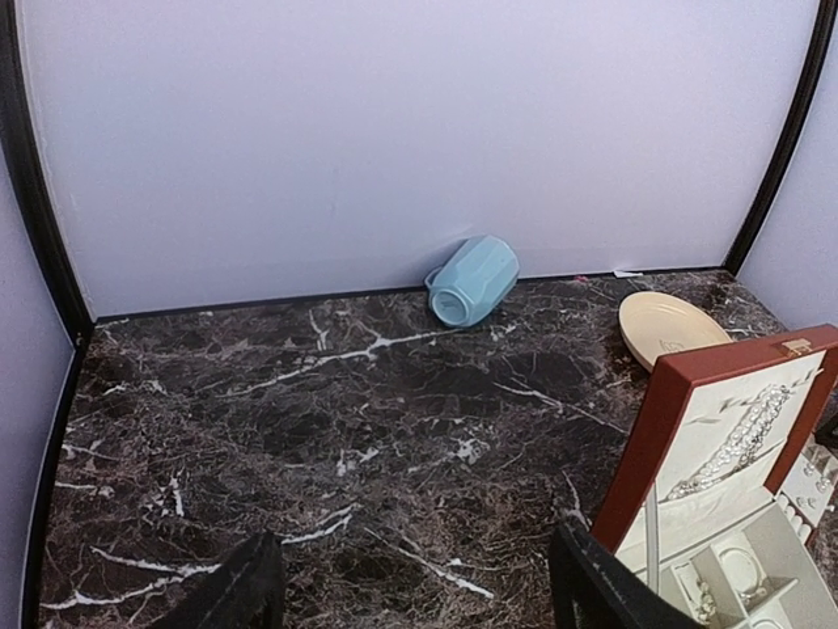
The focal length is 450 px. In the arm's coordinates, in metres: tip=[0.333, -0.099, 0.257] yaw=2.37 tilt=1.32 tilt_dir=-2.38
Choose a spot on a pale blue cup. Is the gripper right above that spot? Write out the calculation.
Pale blue cup: at (473, 282)
Spot straight below the gripper: below the picture
Error right in the picture: about 0.091 m
Error up in the picture: about 0.375 m
Picture right, in the arm's axes = (cos(yaw), sin(yaw)) = (cos(2.37), sin(2.37)) = (-0.717, 0.697)
Picture up, in the arm's axes = (-sin(yaw), cos(yaw)) = (-0.697, -0.717)
Move = error right * picture right + error up * picture up = 0.091 * (-0.717, 0.697) + 0.375 * (-0.697, -0.717) = (-0.327, -0.205) m
New position = tip + move = (0.333, -0.099) + (-0.327, -0.205) = (0.006, -0.304) m
Length of the move = sqrt((-0.327)^2 + (-0.205)^2) = 0.386 m
Lined up (within 0.02 m)? 0.386 >= 0.02, so no
